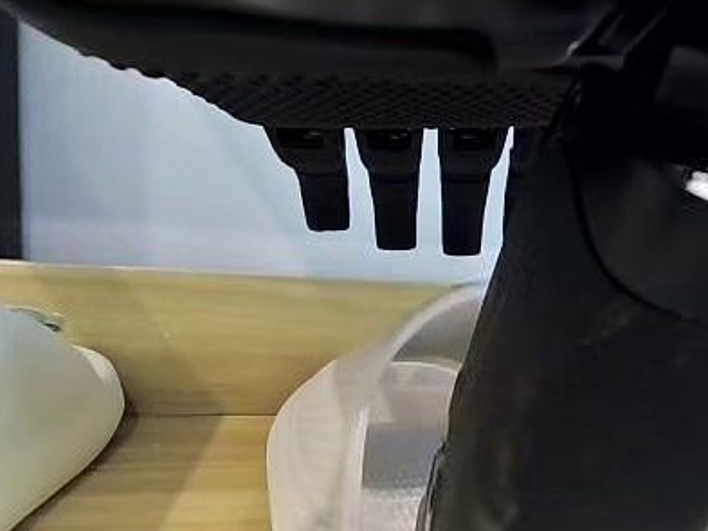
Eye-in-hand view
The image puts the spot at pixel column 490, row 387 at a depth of 6.7 centimetres.
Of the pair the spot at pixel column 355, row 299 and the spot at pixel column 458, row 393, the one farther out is the spot at pixel column 355, row 299.
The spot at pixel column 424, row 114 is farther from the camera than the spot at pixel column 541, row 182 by 2.5 centimetres.
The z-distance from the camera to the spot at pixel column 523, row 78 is 5.6 centimetres.
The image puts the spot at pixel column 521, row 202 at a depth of 6.2 centimetres.
